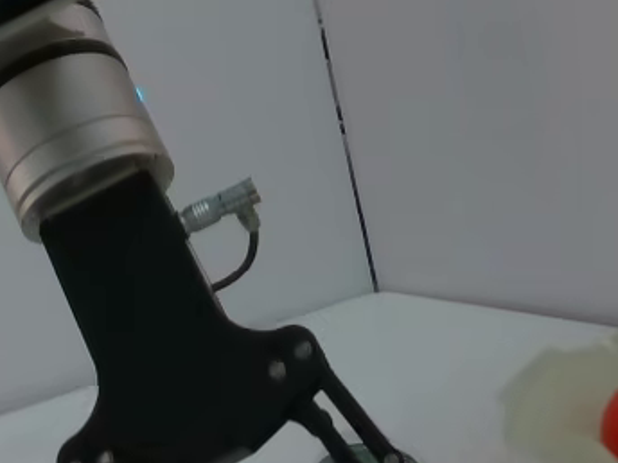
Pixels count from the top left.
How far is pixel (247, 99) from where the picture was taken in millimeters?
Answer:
971 millimetres
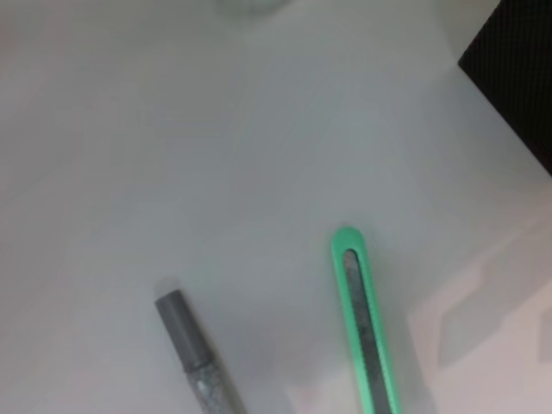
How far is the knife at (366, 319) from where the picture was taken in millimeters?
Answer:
222 millimetres
